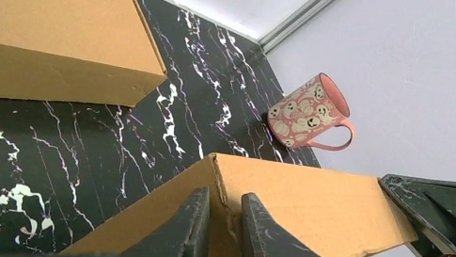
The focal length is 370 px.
Operator: Hey, is the cardboard at column 37, row 18 within 10 cm of your fingertips right now?
Robot: No.
